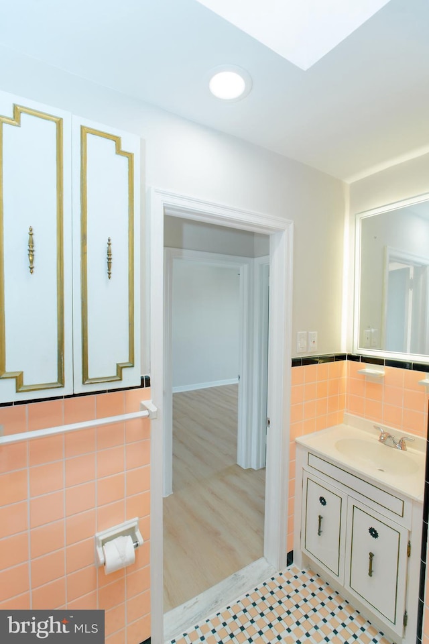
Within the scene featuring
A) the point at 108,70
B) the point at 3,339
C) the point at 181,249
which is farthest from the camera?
the point at 181,249

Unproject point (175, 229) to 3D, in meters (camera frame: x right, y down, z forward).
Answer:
(-0.32, -0.77, 2.37)

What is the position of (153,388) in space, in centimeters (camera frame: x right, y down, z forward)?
(-27, 29, 127)

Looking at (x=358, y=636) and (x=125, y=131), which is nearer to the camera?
(x=125, y=131)

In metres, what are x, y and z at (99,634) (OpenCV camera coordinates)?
(-0.47, 1.28, 1.17)

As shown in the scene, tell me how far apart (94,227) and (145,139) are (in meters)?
0.50

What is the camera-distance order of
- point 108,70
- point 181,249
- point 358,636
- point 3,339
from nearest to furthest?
point 3,339
point 108,70
point 358,636
point 181,249

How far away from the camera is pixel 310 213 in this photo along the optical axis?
5.91 ft

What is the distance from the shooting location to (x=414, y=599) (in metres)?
1.26

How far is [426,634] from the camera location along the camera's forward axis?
122 centimetres

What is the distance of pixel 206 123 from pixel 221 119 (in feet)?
0.26

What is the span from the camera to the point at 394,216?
5.87ft

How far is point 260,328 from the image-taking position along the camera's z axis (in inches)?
110

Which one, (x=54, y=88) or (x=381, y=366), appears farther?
(x=381, y=366)

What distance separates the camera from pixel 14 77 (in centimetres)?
98

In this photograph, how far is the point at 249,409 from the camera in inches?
113

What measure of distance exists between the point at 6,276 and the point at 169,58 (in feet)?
3.11

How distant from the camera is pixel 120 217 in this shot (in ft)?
3.57

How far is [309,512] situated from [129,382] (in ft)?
4.69

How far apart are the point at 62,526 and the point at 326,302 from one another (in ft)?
5.94

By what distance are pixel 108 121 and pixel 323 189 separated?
135 cm

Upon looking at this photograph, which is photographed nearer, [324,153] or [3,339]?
[3,339]

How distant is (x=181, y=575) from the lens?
1719mm
